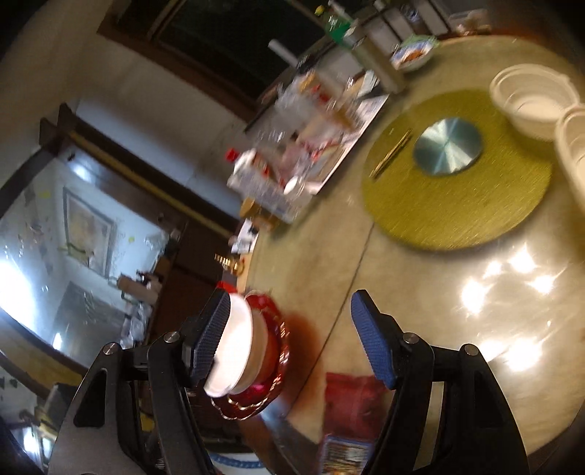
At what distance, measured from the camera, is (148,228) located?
4.531ft

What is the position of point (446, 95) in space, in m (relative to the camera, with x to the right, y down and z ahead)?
(0.297, -0.273, 0.283)

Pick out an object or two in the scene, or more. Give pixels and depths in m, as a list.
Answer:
- red plates (272, 360): 0.245 m
- white bowl (234, 351): 0.247 m

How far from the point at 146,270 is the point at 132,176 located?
725mm

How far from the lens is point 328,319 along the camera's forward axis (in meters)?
0.31

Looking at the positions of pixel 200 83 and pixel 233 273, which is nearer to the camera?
pixel 233 273

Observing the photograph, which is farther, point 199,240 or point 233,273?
point 199,240

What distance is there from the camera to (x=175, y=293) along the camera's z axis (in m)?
1.16

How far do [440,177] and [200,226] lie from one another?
1598mm

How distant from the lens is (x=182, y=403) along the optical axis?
4.8cm

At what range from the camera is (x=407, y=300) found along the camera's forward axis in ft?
0.76

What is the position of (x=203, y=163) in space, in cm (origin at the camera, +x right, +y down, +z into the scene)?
(-71.6, -63.2, 171.2)

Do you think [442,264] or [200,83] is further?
[200,83]

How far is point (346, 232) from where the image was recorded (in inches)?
14.70

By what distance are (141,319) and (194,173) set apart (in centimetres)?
128.3

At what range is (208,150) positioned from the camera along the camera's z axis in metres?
1.63

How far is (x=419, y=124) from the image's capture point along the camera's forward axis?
0.31 metres

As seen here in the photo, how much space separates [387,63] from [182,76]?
146.7cm
